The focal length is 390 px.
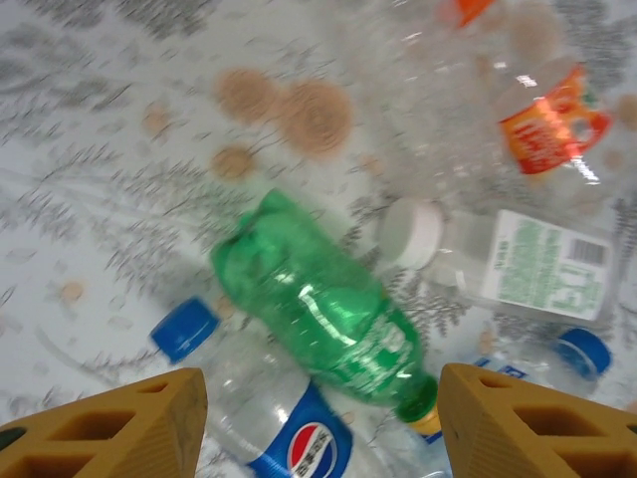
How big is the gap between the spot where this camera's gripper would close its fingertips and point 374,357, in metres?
0.097

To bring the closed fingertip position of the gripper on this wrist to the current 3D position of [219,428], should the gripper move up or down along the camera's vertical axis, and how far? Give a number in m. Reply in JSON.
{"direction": "down", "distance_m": 0.053}

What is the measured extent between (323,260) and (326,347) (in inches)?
1.62

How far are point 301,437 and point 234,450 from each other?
0.103ft

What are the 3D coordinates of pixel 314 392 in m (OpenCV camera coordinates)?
(0.000, 0.079, 0.202)

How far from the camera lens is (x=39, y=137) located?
193 millimetres

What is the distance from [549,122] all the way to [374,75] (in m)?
0.103

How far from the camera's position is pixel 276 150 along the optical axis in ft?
0.742

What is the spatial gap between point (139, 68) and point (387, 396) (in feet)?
0.694

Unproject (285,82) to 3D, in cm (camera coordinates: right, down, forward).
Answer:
(-1.7, -9.0, 22.5)

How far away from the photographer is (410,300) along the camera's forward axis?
258 mm

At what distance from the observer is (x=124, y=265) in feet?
0.681

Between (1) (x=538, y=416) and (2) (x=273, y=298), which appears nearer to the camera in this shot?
(1) (x=538, y=416)

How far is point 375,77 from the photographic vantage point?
0.787 feet

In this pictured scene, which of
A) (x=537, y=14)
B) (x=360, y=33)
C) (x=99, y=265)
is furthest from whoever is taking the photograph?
(x=537, y=14)

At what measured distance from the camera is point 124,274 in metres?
0.208

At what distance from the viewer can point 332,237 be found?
0.240 meters

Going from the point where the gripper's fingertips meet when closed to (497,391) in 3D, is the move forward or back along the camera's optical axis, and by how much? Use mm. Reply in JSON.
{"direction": "back", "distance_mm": 19}

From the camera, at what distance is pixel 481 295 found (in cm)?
22.3

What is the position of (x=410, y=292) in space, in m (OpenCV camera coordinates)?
(0.063, 0.035, 0.257)

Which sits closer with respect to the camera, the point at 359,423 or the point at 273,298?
the point at 273,298

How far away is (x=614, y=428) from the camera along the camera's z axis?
2.42 inches

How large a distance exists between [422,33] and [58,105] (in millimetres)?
213

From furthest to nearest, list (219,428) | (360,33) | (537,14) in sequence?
(537,14)
(360,33)
(219,428)

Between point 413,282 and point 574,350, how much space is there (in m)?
0.117

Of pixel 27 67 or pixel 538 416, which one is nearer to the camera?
pixel 538 416

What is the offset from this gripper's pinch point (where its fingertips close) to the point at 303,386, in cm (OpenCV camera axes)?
(-0.8, 4.1, 10.7)
